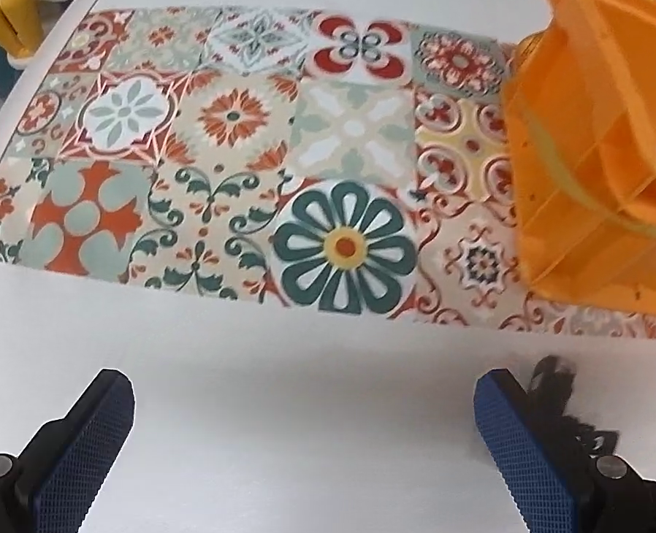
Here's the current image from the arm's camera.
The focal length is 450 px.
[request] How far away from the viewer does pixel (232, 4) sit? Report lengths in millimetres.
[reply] 382 millimetres.
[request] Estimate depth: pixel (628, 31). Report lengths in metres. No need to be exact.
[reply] 0.24 metres.
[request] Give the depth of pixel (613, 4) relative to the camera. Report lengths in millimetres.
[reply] 227 millimetres.
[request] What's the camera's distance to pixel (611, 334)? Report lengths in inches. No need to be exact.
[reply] 11 inches.
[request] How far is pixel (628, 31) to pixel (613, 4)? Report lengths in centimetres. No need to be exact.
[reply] 3 centimetres.
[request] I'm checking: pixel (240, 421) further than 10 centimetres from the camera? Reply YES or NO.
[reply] YES.
